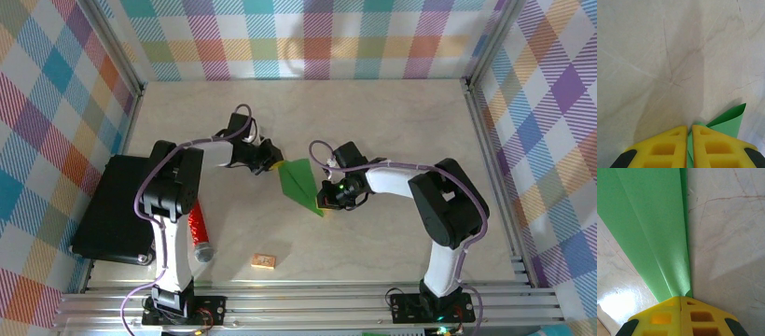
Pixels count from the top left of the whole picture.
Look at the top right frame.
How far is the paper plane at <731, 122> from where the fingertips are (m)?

0.053 m

